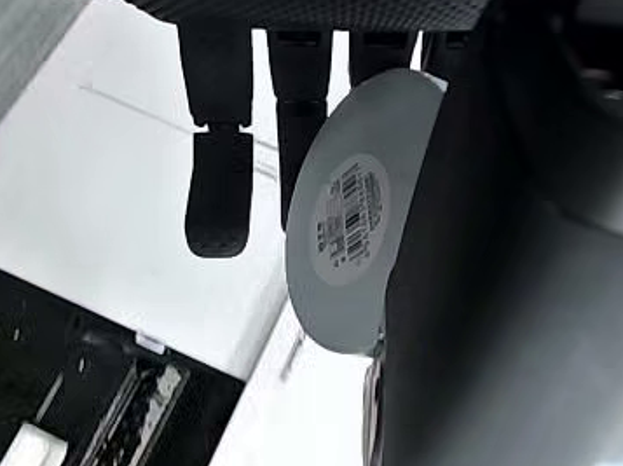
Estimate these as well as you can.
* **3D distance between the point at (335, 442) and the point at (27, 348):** 24.7 in
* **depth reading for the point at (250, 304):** 41.3 in
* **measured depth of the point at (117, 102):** 44.8 in
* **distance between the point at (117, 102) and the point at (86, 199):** 8.8 in
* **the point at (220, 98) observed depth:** 5.2 in
